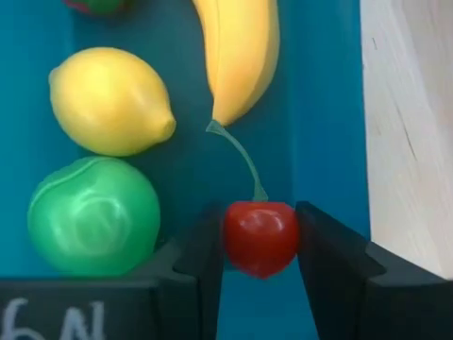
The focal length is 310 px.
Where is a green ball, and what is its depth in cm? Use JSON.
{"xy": [94, 216], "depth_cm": 11.0}
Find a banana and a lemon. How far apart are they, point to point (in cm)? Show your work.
Banana: pixel (239, 47), depth ≈ 11.9 cm
Lemon: pixel (111, 100), depth ≈ 11.2 cm
Gap in the image plane ≈ 5.2 cm
Depth gap = 11.9 − 11.2 = 0.7 cm
Straight-line distance = √(gap in the image plane² + depth gap²) = √(5.2² + 0.7²) = 5.2 cm
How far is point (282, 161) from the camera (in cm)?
14.8
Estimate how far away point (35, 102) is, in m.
0.152
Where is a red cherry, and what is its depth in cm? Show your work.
Position in the image: (260, 235)
Edge pixels: (261, 201), (261, 278)
Size in pixels = 278 − 201 = 77 px
Actual size ≈ 2.4 cm
Depth = focal length × actual size / size in pixels = 310 × 2.4 / 77 = 9.7 cm
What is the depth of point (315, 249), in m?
0.082
